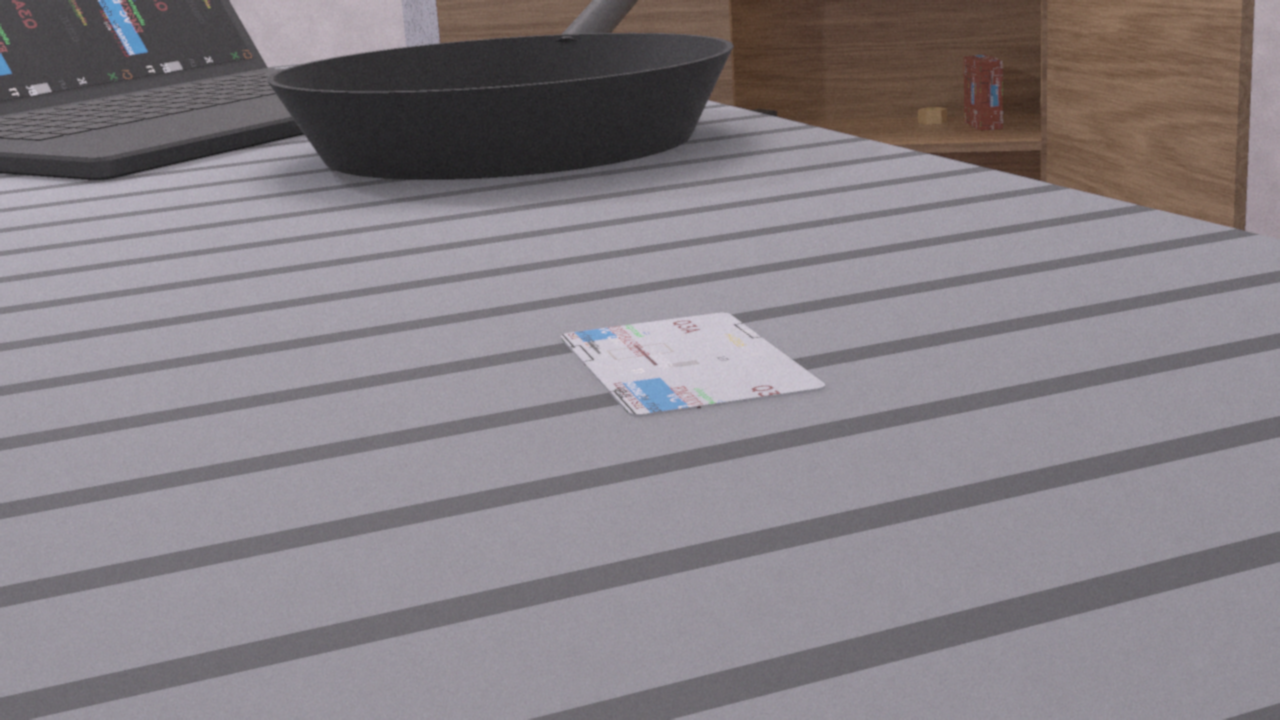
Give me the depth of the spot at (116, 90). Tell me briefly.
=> I'd say 43.9 in.
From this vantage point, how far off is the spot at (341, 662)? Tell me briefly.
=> The depth is 11.9 in.
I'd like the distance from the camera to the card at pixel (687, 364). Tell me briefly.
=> Roughly 18.4 in from the viewpoint.
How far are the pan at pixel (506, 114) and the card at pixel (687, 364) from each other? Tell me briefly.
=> I'd say 12.6 in.
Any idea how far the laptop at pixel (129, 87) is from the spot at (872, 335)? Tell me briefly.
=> I'd say 30.7 in.
